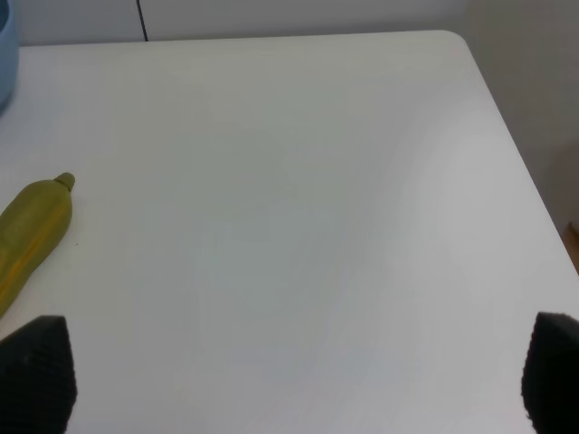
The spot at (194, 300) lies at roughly 44.9 cm from the camera.
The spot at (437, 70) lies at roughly 66.1 cm from the camera.
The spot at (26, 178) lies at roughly 53.4 cm from the camera.
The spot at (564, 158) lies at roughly 106.9 cm from the camera.
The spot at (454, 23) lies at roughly 73.9 cm from the camera.
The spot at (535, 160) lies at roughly 105.7 cm from the camera.
